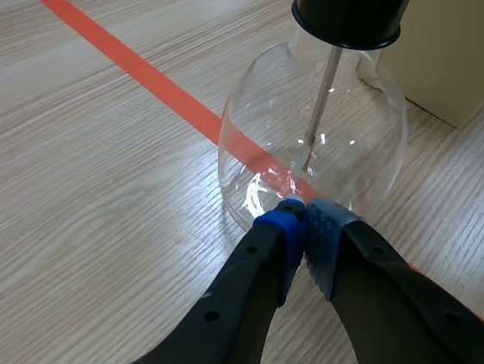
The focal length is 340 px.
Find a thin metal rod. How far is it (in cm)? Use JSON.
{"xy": [319, 98], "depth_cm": 12.6}
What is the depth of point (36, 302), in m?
0.16
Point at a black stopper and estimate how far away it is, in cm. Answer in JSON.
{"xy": [348, 12], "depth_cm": 10.5}
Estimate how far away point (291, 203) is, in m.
0.12
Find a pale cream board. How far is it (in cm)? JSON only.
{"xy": [464, 47], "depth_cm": 23.1}
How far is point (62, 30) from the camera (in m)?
0.28
